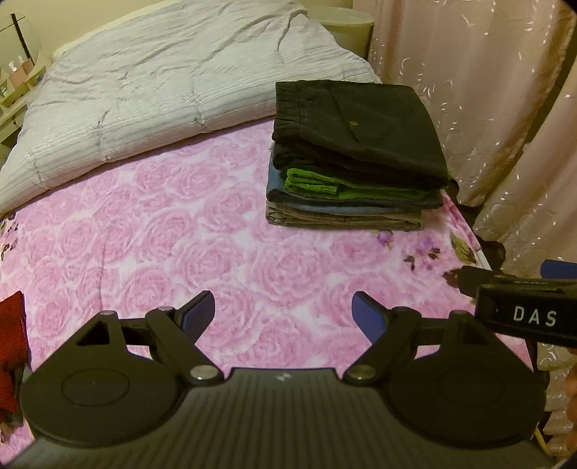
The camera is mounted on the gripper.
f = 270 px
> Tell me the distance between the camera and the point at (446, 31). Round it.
About 75 centimetres.
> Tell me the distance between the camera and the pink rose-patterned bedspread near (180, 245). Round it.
About 52 centimetres.
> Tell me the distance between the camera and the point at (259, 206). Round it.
About 55 centimetres.
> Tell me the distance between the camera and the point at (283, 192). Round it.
About 46 centimetres.
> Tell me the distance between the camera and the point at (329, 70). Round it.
About 66 centimetres.
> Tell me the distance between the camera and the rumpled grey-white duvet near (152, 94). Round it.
About 67 centimetres.
